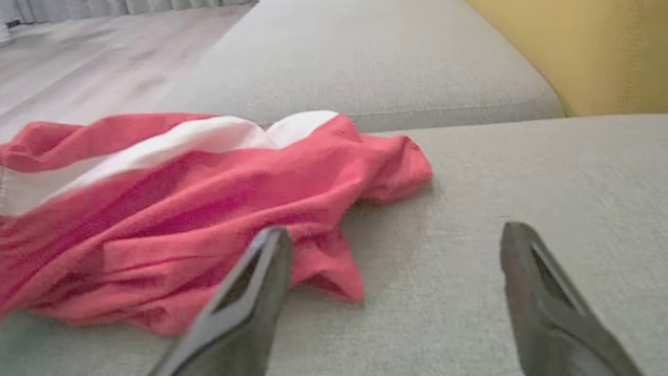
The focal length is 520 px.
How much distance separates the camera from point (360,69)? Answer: 69.6 cm.
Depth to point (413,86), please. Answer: 65.0 cm.
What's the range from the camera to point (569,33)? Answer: 65.6 cm.
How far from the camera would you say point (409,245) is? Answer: 29.4 cm.
